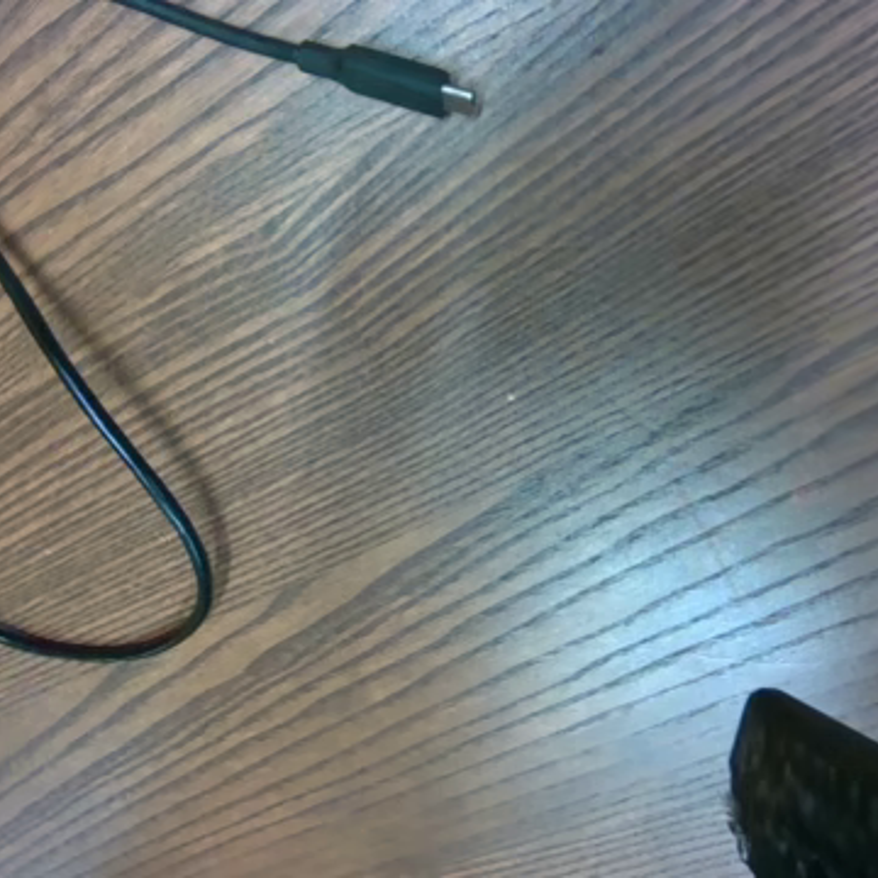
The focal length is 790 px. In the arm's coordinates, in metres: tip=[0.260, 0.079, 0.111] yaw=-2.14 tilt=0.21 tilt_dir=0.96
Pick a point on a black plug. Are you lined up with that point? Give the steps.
Black plug: pixel (396, 81)
Where the gripper would land: (457, 383)
Error right in the image: about -0.017 m
Error up in the image: about 0.071 m
Image right, in the arm's axes = (cos(yaw), sin(yaw)) = (cos(-2.14), sin(-2.14)) = (-0.539, -0.842)
Image up, in the arm's axes = (-sin(yaw), cos(yaw)) = (0.842, -0.539)
Move = error right * image right + error up * image up = -0.017 * (-0.539, -0.842) + 0.071 * (0.842, -0.539) = (0.069, -0.024) m
Goal = tip + move = (0.260, 0.079) + (0.069, -0.024) = (0.329, 0.055) m
Length of the move = sqrt(0.069^2 + (-0.024)^2) = 0.073 m
Lined up (within 0.02 m)? 0.073 >= 0.02, so no
